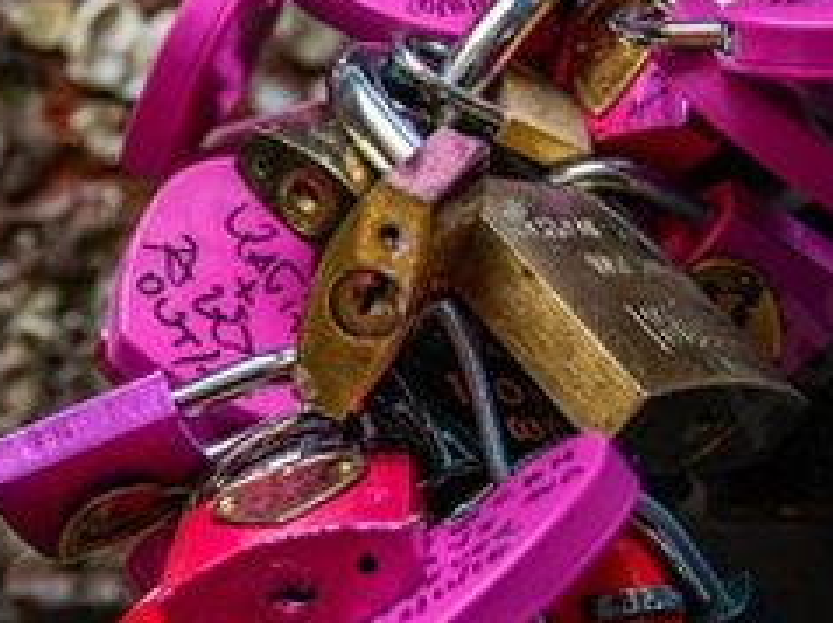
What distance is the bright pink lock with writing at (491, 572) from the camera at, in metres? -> Roughly 0.353 metres.
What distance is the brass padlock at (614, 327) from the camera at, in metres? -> Roughly 0.383 metres.
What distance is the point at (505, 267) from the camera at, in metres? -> Roughly 0.389 metres.
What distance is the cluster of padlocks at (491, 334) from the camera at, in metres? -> Roughly 0.403 metres.
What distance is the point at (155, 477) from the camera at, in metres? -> Roughly 0.413 metres.
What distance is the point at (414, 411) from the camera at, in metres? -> Roughly 0.407 metres.
